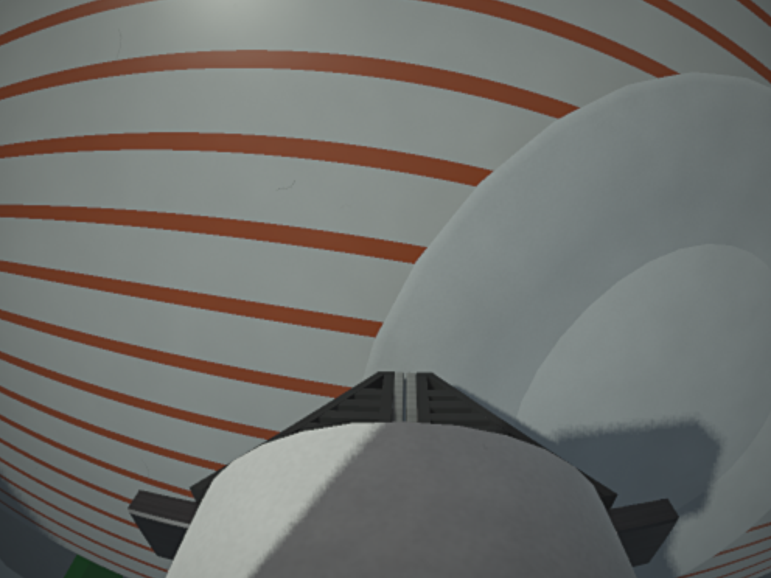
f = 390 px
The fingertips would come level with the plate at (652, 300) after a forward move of 2.3 centimeters.
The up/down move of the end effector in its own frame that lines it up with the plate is 1.8 centimeters up.
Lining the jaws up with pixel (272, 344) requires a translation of 4.5 centimeters left and 0.2 centimeters up.
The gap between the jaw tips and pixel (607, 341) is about 7.3 centimeters.
